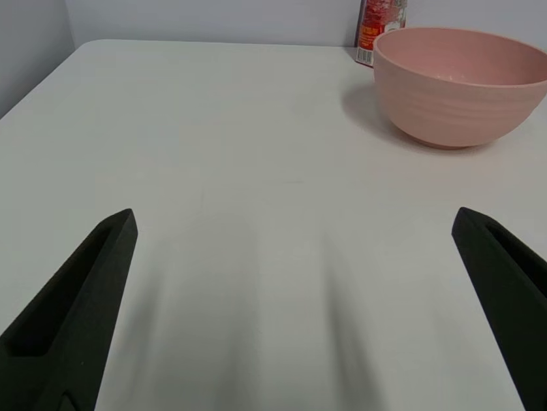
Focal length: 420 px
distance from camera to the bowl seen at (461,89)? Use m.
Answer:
0.303 metres
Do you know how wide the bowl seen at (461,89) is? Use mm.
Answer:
127 millimetres
